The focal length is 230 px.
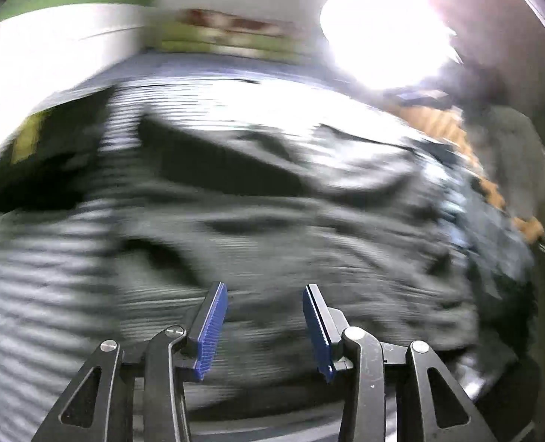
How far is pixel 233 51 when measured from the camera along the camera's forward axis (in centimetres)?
112.7

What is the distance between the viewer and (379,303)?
0.199m

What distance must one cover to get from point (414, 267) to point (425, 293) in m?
0.038

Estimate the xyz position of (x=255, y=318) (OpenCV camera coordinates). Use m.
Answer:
(-0.014, 0.086, 0.187)

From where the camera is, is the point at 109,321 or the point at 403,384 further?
the point at 109,321

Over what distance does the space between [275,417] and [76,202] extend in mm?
320

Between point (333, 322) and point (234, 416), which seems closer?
point (333, 322)

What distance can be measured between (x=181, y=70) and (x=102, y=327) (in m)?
0.918

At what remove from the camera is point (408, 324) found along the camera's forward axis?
0.186 metres

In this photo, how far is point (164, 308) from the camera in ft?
0.572

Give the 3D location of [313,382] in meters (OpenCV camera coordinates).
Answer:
(0.037, 0.140, 0.159)

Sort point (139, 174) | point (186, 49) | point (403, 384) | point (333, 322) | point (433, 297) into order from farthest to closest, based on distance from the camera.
point (186, 49) > point (139, 174) > point (433, 297) > point (333, 322) > point (403, 384)

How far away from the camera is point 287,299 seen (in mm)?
203

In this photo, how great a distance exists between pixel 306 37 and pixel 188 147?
1.478m

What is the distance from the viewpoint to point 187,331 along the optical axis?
0.075 m

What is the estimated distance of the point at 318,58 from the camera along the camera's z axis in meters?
1.260

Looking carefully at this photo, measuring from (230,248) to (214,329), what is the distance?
14.4 cm

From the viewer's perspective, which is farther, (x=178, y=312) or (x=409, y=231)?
(x=409, y=231)

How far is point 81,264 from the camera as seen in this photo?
0.564ft

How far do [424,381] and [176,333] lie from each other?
8.8 cm

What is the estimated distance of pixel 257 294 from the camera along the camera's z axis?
0.202 meters

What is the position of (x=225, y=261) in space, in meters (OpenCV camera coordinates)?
(-0.046, 0.040, 0.218)

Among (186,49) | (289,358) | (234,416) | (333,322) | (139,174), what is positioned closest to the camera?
(333,322)
